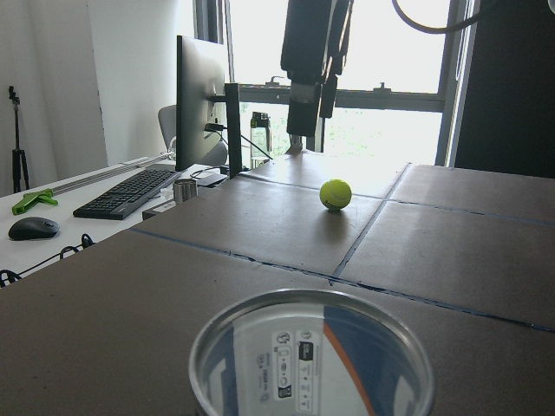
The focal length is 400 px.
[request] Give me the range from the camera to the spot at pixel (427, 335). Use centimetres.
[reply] 46.8 centimetres.
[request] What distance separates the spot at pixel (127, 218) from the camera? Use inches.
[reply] 42.0 inches.
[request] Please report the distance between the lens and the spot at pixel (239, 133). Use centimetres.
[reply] 123.2 centimetres.
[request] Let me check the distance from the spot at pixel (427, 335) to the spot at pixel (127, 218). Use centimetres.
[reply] 83.8 centimetres.
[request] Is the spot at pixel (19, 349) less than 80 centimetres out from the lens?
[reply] Yes.
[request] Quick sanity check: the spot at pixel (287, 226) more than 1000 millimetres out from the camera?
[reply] No.
